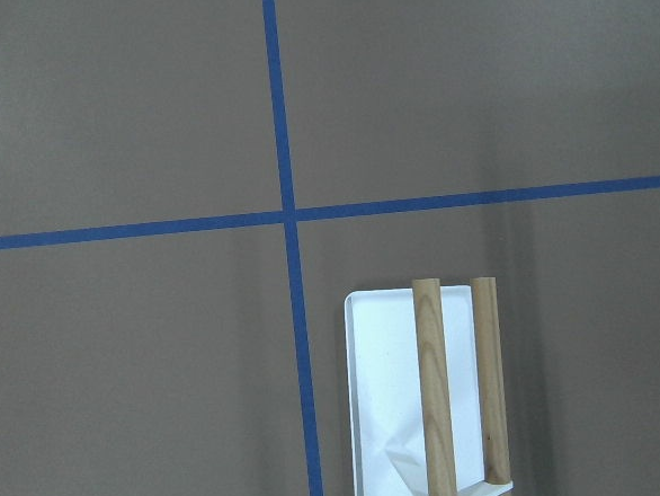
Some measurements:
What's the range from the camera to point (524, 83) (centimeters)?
Roughly 44.0 cm

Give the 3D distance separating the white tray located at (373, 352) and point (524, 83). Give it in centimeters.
Roughly 25.6 cm

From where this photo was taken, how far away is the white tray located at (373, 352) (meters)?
Roughly 0.407 m

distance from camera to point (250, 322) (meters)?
Roughly 0.406 m

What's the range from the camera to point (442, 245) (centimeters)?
Roughly 42.0 cm

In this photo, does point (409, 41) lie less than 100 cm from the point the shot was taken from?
Yes

